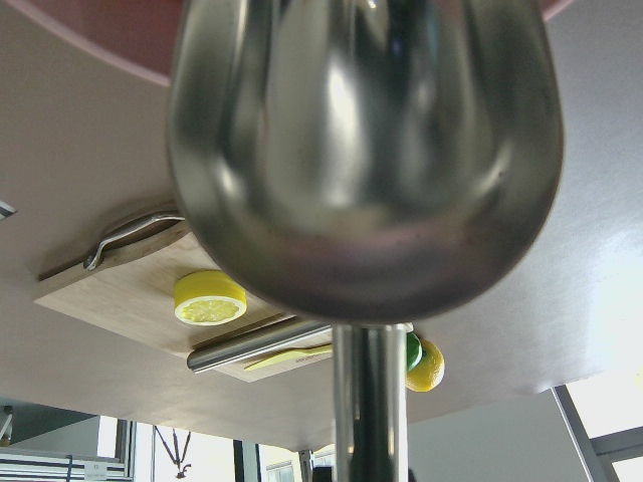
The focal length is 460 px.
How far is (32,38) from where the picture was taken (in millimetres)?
217

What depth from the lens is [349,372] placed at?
0.093 metres

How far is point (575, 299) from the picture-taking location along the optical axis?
615 mm

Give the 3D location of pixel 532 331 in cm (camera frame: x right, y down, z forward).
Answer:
(31.7, 13.9, 70.0)

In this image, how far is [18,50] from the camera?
8.68 inches

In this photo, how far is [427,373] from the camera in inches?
23.67

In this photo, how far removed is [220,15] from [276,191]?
1.56 inches

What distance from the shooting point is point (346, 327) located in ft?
0.315

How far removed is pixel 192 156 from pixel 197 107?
11 mm

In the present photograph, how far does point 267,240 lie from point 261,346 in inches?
15.25

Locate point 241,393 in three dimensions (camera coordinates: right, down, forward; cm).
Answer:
(-12.5, 23.7, 71.7)

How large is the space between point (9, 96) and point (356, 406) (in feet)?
0.812

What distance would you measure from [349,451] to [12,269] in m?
0.366

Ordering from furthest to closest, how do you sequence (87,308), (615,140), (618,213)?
(618,213) > (87,308) > (615,140)

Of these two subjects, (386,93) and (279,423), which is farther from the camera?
(279,423)

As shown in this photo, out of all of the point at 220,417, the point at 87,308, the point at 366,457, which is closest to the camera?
the point at 366,457

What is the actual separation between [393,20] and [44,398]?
677 millimetres

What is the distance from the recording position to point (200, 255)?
1.164 feet

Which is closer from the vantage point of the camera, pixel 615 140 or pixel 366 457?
pixel 366 457

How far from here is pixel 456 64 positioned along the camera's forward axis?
101 mm

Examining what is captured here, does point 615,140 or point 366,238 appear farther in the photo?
point 615,140

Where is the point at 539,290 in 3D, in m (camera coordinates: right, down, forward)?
(0.264, 0.063, 0.568)

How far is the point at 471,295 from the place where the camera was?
0.104 m
